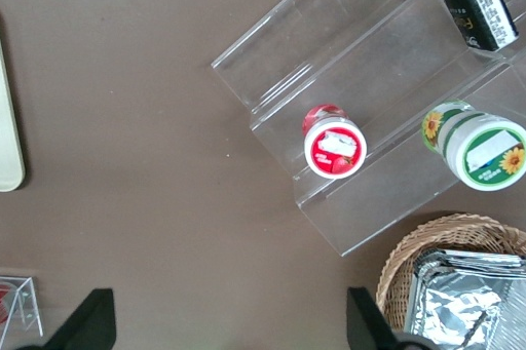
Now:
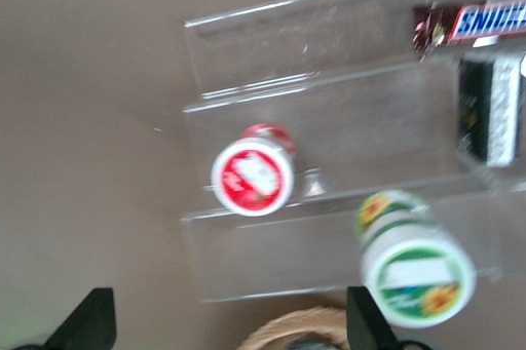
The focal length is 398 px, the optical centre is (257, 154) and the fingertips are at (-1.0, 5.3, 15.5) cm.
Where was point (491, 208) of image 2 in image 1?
[517, 80]
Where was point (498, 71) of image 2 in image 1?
out of view
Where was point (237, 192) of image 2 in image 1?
[331, 164]
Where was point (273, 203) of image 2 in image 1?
[360, 158]
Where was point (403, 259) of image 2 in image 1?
[475, 146]
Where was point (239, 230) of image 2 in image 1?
[339, 193]
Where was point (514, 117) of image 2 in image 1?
[500, 5]
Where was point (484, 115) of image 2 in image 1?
[477, 14]
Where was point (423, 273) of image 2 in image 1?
[494, 148]
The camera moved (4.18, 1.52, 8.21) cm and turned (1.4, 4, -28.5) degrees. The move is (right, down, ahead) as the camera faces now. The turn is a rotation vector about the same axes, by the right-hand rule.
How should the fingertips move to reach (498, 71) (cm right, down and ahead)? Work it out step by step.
Same point in image 1: out of view, so can't triangulate
Depth ≈ 26.3 cm
Right of the camera ≈ 16.2 cm
Down from the camera ≈ -5.6 cm
Offset = (right, down, depth) − fingertips = (16.2, -5.6, 26.3) − (-1.0, 5.3, 15.5) = (17.2, -10.9, 10.8) cm
Would closing now pinch that exact spot? no
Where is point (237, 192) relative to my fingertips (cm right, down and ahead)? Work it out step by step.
Same point in image 1: (331, 164)
Lens distortion: small
Without the rotation = (331, 164) rotated by (-1.4, -4, 28.5) degrees = (288, 200)
Parallax in x = 288 − 237 = 51 px
Pixels from centre = 288 − 257 = 31 px
Depth = (focal length × move right − pixels from centre × move ahead) ÷ parallax = (398 × 4.18 − 31 × 8.21) ÷ 51 = (1663.64 − 254.51) ÷ 51 = 1409.13 ÷ 51 = 27.6 cm
Right of the camera = (x − centre x) × depth ÷ focal length = (237 − 257) × 27.6 ÷ 398 = -1.4 cm
Down from the camera = (y − centre y) × depth ÷ focal length = (192 − 154) × 27.6 ÷ 398 = 2.6 cm
Offset = (right, down, depth) − fingertips = (-1.4, 2.6, 27.6) − (-1.0, 5.3, 15.5) = (-0.4, -2.7, 12.1) cm
Would closing now pinch that exact spot? no
